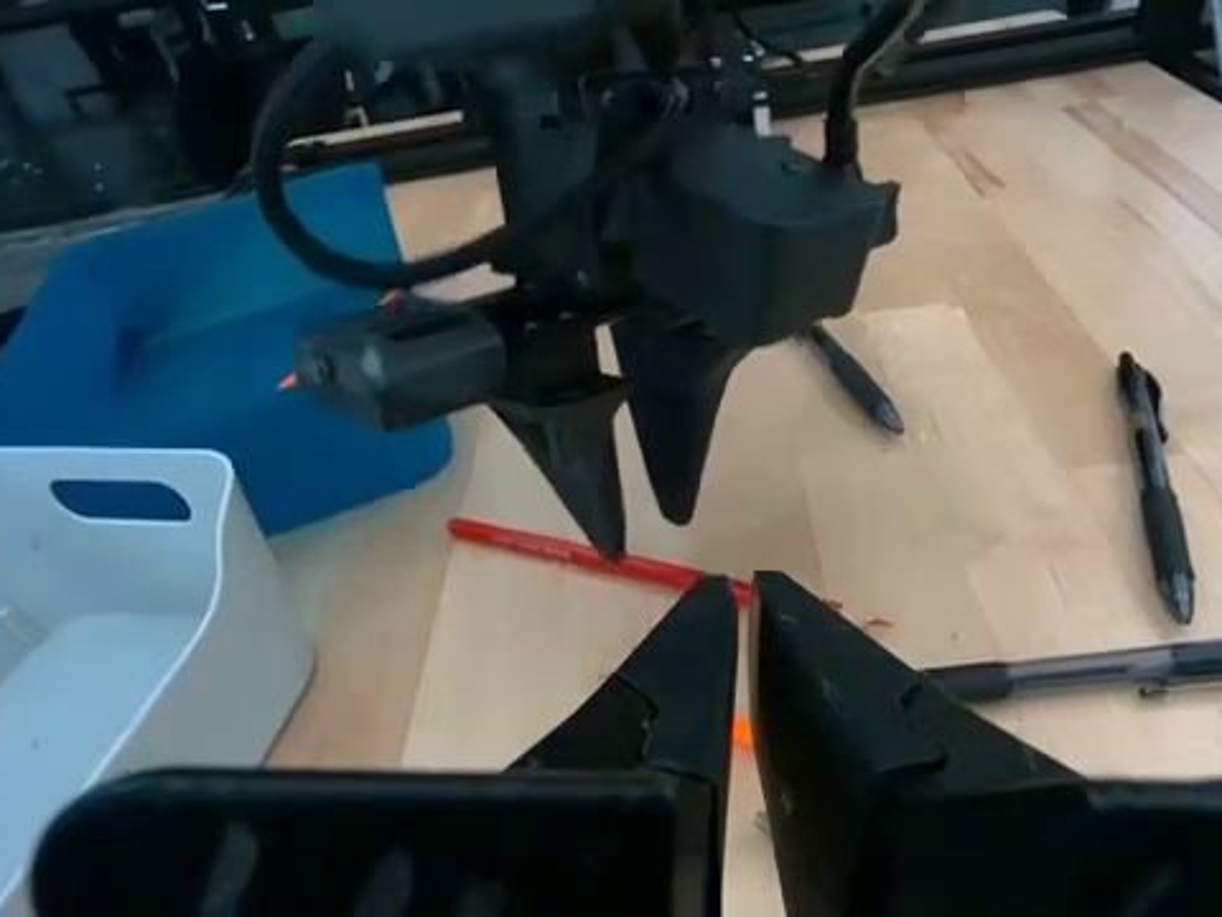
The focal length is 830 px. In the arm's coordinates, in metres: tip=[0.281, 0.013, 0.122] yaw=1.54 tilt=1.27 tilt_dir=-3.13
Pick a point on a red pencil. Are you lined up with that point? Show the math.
Red pencil: pixel (645, 564)
Going straight down, the gripper lands: below the image
Gap right in the image: about -0.037 m
Gap up in the image: about 0.142 m
Image right, in the arm's axes = (cos(yaw), sin(yaw)) = (cos(1.54), sin(1.54)) = (0.031, 1.000)
Image up, in the arm's axes = (-sin(yaw), cos(yaw)) = (-1.000, 0.031)
Move = gap right * image right + gap up * image up = -0.037 * (0.031, 1.000) + 0.142 * (-1.000, 0.031) = (-0.143, -0.033) m
New position = tip + move = (0.281, 0.013) + (-0.143, -0.033) = (0.138, -0.020) m
Length of the move = sqrt((-0.143)^2 + (-0.033)^2) = 0.147 m
Lined up (within 0.02 m)? 0.147 >= 0.02, so no
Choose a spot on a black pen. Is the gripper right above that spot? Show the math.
Black pen: pixel (1136, 383)
Going straight down, the gripper lands: below the image
Gap right in the image: about 0.162 m
Gap up in the image: about 0.204 m
Image right, in the arm's axes = (cos(yaw), sin(yaw)) = (cos(1.54), sin(1.54)) = (0.031, 1.000)
Image up, in the arm's axes = (-sin(yaw), cos(yaw)) = (-1.000, 0.031)
Move = gap right * image right + gap up * image up = 0.162 * (0.031, 1.000) + 0.204 * (-1.000, 0.031) = (-0.199, 0.168) m
New position = tip + move = (0.281, 0.013) + (-0.199, 0.168) = (0.082, 0.181) m
Length of the move = sqrt((-0.199)^2 + 0.168^2) = 0.260 m
Lined up (within 0.02 m)? 0.260 >= 0.02, so no
